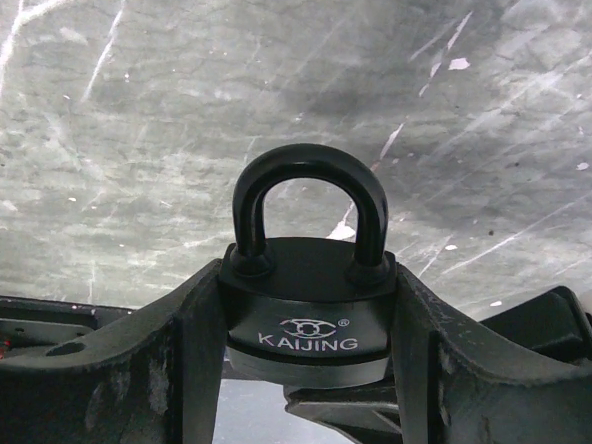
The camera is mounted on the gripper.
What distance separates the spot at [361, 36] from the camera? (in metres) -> 0.174 m
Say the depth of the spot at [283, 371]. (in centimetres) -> 13.6 cm
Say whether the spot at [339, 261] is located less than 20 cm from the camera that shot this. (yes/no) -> Yes
